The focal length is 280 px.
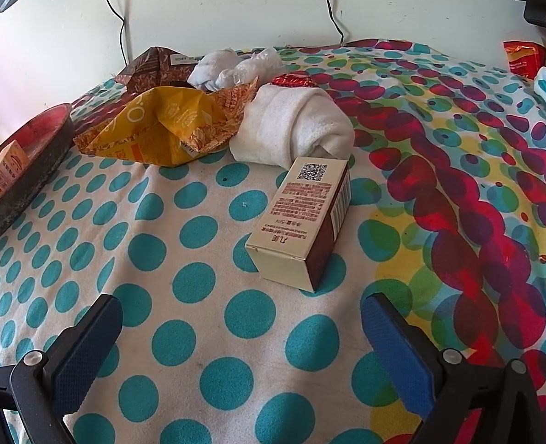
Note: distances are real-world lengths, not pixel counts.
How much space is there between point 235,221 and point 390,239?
0.286 ft

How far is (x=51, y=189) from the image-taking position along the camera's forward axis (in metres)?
0.242

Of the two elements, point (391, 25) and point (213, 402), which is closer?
point (213, 402)

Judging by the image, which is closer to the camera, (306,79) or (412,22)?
(306,79)

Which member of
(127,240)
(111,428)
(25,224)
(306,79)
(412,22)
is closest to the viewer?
(111,428)

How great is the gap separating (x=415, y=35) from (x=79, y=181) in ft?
1.455

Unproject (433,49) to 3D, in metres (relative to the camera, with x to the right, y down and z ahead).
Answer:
(0.227, -0.229, 0.287)

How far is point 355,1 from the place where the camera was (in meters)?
0.275

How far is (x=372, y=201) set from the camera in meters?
0.155

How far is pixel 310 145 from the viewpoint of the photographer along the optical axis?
6.03 inches

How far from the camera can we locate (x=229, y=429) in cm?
9.2

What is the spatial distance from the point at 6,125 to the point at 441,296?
4.956 ft

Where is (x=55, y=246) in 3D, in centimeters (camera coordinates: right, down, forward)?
(-17.5, 2.2, 18.0)

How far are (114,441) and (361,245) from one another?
155 mm

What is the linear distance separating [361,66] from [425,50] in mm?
125

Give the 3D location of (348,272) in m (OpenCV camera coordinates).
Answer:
(0.036, 0.024, 0.129)

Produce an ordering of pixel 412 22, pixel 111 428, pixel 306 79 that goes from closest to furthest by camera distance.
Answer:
pixel 111 428
pixel 306 79
pixel 412 22

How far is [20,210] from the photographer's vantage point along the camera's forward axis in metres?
0.222

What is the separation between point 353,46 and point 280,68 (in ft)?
0.493

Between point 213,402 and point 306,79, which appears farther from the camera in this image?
point 306,79

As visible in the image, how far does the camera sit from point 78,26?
38.3cm

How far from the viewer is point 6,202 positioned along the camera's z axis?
200 millimetres

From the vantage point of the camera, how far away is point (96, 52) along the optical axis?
434 mm
